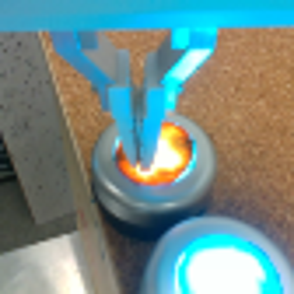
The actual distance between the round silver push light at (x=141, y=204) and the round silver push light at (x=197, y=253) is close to 0.037 m.
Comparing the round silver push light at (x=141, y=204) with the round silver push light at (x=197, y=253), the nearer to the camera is the round silver push light at (x=197, y=253).
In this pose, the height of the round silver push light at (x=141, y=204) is 0.041 m.
